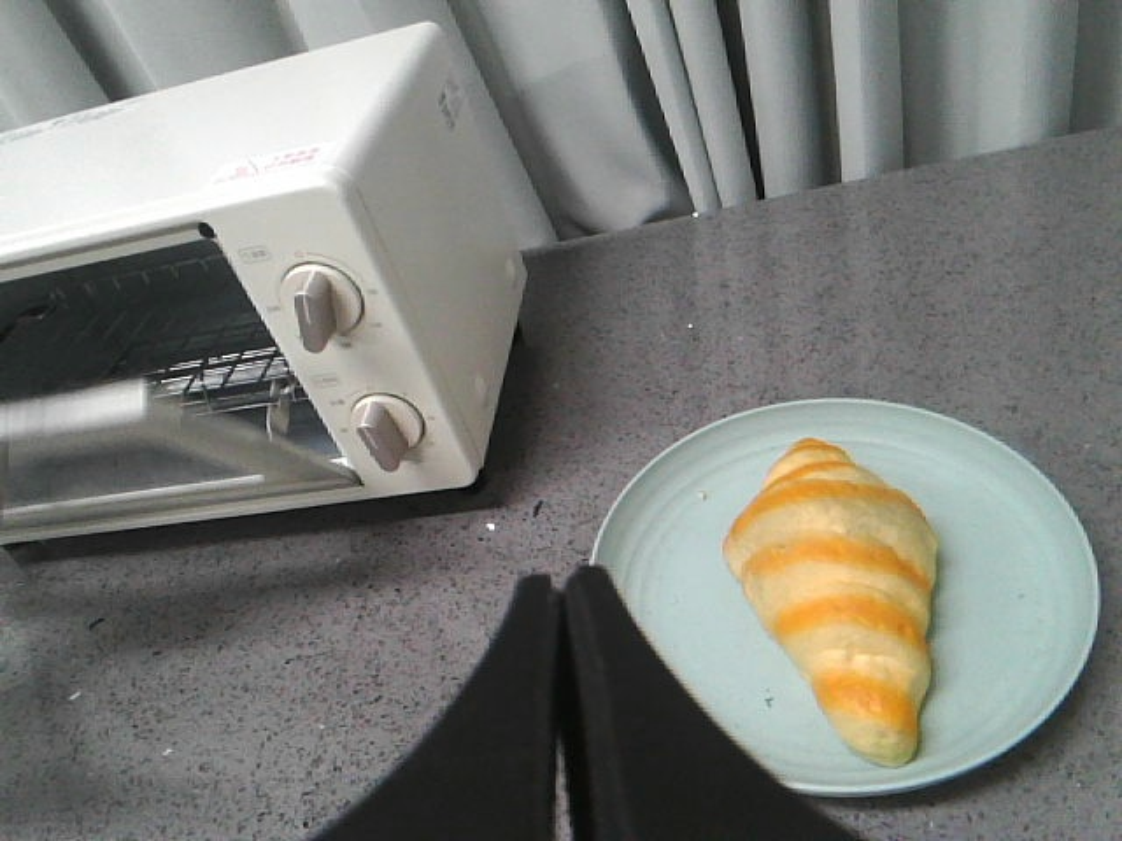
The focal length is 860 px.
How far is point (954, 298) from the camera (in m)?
0.514
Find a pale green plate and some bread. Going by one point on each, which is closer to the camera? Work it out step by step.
Pale green plate: at (1017, 526), depth ≈ 36.9 cm
Bread: at (842, 587), depth ≈ 33.0 cm
Compare the depths: 33.0 < 36.9
Answer: bread
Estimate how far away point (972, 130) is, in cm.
65.0
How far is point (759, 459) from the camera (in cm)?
44.3
